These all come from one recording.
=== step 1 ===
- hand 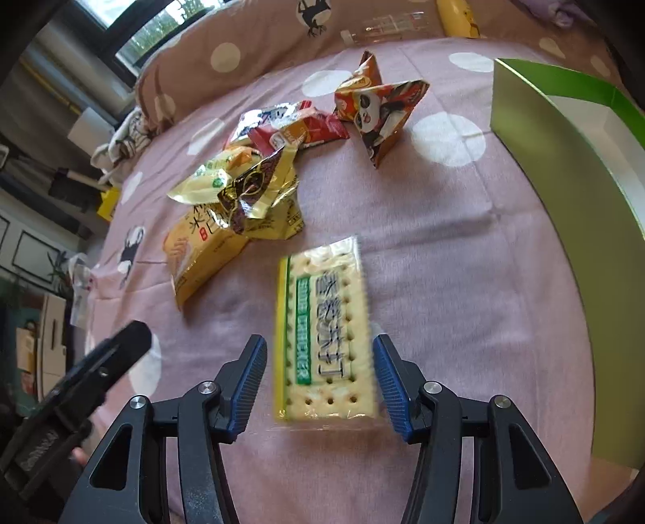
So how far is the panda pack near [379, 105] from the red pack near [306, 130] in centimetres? 7.9 centimeters
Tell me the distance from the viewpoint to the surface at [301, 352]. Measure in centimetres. 12.4 centimeters
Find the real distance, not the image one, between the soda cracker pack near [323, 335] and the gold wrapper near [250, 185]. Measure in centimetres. 11.0 centimeters
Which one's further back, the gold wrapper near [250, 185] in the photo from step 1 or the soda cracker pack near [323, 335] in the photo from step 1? The gold wrapper
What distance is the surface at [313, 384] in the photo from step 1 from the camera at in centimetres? 11.4 centimeters
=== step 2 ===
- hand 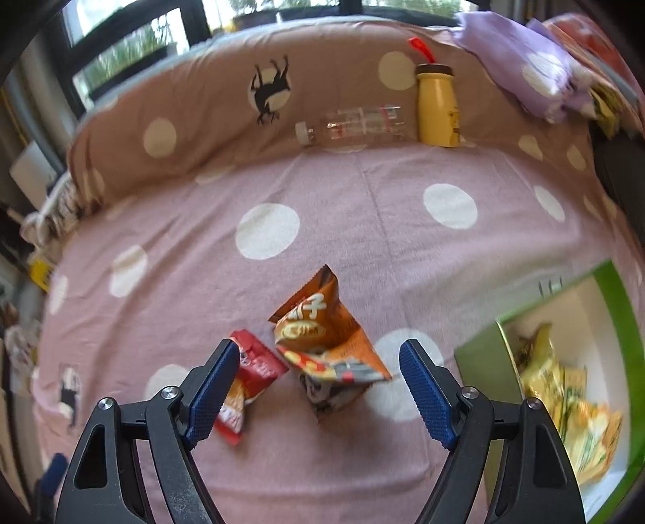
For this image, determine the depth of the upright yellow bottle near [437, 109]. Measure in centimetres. 28.3 centimeters
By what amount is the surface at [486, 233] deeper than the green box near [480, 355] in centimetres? 8.8 centimeters
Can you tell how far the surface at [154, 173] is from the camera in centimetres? 34.7 centimeters
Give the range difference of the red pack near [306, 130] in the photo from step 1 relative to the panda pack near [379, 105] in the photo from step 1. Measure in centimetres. 5.7 centimeters
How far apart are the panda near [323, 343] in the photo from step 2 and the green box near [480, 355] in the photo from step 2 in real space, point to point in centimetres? 10.6 centimeters
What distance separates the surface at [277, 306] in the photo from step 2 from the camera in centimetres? 21.1 centimeters
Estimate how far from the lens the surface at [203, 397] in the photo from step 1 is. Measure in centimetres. 6.8 centimeters
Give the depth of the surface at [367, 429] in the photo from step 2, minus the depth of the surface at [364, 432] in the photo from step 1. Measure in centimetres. 3.7 centimeters
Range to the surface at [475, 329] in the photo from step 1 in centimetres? 11.7 centimeters
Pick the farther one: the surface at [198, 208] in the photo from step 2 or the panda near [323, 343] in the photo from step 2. The surface at [198, 208] in the photo from step 2
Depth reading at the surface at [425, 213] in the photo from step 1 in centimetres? 15.1 centimeters
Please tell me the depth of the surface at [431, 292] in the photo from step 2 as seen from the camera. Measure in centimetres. 20.2 centimeters
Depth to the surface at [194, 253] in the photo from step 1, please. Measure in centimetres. 18.2 centimeters
